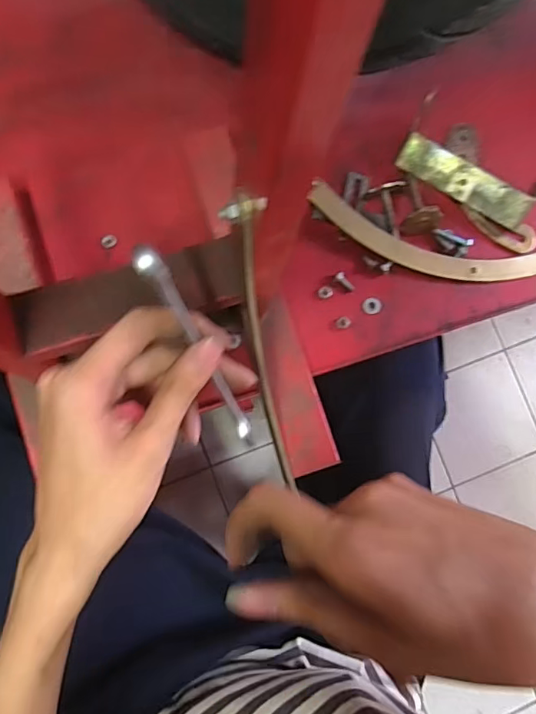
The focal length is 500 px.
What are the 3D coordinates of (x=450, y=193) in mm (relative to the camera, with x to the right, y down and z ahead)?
(163, -145, 459)

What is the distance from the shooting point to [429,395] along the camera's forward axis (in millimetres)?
481

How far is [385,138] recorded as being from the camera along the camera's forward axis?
49.5 cm

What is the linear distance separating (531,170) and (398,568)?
0.455 m

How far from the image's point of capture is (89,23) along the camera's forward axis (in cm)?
46.7

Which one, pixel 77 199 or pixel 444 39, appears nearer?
pixel 444 39

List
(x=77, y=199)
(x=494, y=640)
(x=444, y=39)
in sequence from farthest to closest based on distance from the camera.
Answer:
1. (x=77, y=199)
2. (x=444, y=39)
3. (x=494, y=640)

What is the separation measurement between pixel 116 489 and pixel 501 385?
918mm

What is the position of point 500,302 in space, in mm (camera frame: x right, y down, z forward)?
(211, -48, 462)

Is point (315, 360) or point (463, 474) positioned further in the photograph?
point (463, 474)

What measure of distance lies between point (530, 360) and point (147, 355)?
0.934 m

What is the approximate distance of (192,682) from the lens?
1.399ft

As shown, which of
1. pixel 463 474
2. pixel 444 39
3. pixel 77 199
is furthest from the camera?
pixel 463 474

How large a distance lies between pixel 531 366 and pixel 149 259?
96.1cm

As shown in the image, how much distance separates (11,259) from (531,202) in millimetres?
433

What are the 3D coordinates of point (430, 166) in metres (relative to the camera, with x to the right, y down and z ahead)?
(0.144, -0.168, 0.456)

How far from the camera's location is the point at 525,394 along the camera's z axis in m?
0.974

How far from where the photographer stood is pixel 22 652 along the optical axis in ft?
0.758

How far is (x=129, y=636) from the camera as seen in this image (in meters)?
0.452

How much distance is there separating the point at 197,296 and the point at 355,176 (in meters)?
0.232

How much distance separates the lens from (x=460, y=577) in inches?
6.84

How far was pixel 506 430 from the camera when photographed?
3.143 feet

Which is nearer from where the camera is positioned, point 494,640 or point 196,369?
point 494,640
